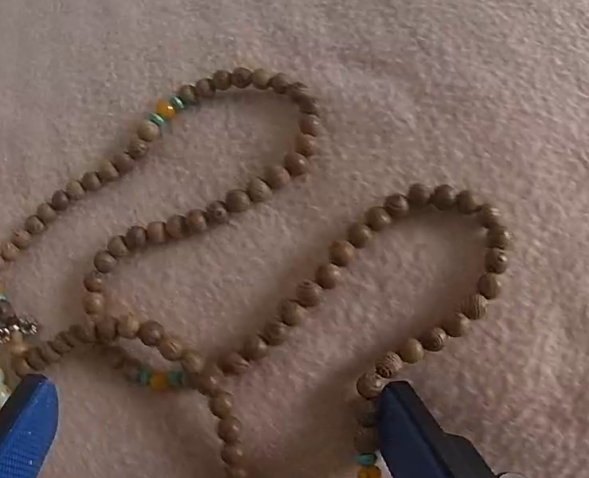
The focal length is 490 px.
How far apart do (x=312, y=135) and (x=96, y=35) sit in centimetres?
10.8

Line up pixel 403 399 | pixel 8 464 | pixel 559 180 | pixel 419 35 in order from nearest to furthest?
pixel 8 464 < pixel 403 399 < pixel 559 180 < pixel 419 35

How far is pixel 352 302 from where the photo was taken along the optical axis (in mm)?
126

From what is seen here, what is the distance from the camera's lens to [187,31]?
0.168 metres

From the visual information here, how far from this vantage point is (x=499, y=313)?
11.8cm

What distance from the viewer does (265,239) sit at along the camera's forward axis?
136 mm

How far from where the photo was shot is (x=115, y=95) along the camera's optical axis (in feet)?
0.539

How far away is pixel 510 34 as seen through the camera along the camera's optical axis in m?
0.142

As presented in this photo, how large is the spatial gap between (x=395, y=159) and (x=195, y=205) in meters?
0.060

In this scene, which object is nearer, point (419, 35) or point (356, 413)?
point (356, 413)

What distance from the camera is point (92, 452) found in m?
0.124

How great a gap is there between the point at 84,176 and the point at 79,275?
0.033m

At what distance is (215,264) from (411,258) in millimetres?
54

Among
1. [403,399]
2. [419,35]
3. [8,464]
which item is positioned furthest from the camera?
[419,35]

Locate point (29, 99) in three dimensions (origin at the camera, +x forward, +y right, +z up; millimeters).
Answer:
(176, -108, 60)

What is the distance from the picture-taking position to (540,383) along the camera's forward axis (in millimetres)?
111

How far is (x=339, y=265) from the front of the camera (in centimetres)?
12.9

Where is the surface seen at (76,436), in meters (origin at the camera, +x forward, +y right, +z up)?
(0.127, -0.063, -0.059)

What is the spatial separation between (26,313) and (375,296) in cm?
11.0

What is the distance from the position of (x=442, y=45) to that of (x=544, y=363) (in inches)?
3.91

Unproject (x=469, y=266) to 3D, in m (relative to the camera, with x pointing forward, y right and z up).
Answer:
(0.124, 0.046, -0.007)

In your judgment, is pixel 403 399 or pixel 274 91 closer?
pixel 403 399

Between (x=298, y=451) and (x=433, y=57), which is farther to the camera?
(x=433, y=57)
